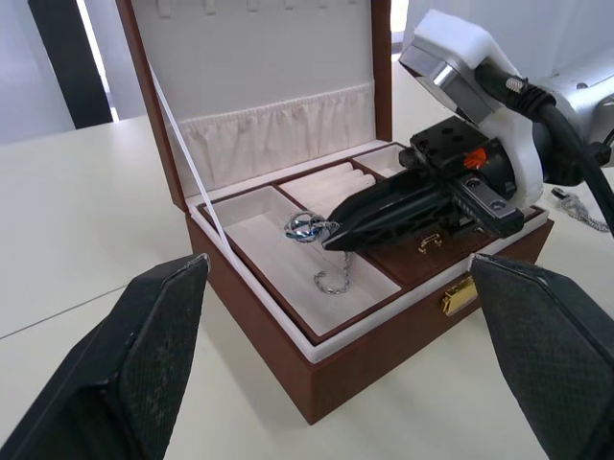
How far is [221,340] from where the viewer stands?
0.839 feet

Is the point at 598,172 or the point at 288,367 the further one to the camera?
the point at 288,367

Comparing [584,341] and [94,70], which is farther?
[94,70]

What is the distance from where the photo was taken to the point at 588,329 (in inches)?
2.40

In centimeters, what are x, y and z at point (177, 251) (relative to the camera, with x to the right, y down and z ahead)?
(-11.7, 2.1, 33.8)

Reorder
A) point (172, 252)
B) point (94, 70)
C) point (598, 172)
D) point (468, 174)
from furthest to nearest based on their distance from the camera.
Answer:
point (94, 70)
point (172, 252)
point (468, 174)
point (598, 172)

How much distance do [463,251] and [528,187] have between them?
0.06 metres

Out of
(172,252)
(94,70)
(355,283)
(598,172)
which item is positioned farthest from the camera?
(94,70)

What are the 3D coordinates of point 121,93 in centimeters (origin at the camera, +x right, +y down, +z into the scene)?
(-36.6, -26.6, 73.8)

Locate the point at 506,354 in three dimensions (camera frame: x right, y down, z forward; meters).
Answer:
(0.044, 0.028, 0.083)

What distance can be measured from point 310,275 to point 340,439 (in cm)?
9.9

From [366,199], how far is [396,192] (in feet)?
0.06

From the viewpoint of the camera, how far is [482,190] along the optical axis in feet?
0.58

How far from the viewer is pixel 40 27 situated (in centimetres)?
60.9

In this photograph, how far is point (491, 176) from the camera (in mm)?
185

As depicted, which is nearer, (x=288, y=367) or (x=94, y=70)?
(x=288, y=367)

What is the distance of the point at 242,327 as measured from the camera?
258 millimetres

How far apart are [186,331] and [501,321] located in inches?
2.78

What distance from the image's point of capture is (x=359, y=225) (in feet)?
0.67

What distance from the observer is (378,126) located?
39.9 cm

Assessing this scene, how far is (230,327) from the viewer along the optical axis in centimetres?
26.4

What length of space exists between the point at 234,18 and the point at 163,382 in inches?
11.21

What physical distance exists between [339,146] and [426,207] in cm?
19.7
